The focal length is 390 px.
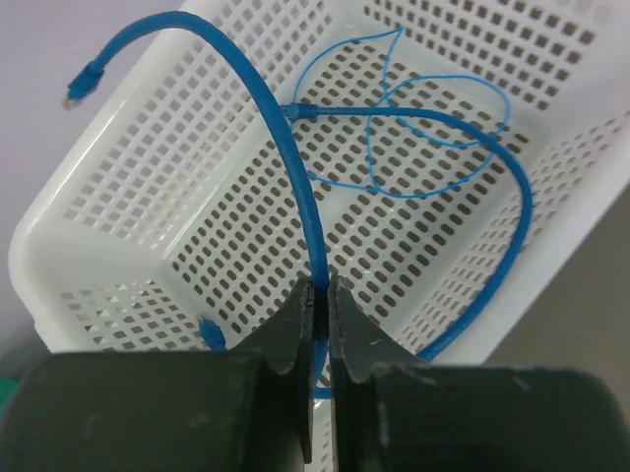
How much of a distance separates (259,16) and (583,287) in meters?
0.295

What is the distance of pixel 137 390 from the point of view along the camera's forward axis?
3.2 centimetres

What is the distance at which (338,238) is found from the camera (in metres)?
0.298

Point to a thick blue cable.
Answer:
(294, 168)

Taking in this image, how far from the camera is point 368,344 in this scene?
83 mm

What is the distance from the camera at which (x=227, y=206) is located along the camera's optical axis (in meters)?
0.328

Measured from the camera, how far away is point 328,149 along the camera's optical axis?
1.029 ft

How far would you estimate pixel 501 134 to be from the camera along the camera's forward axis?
0.915ft

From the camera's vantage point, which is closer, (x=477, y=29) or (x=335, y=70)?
(x=477, y=29)

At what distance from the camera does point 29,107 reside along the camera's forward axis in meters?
0.254

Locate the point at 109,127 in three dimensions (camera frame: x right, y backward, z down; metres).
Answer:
(-0.139, -0.252, -0.072)

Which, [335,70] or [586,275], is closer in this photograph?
[586,275]

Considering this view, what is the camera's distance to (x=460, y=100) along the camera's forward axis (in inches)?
11.50

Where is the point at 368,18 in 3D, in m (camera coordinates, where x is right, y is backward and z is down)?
(0.040, -0.314, -0.180)

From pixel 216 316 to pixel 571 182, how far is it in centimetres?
26.0

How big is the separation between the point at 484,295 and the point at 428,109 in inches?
6.78

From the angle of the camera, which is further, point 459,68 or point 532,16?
point 459,68

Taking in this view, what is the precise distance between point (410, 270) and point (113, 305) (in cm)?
21.4

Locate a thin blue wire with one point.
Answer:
(433, 139)
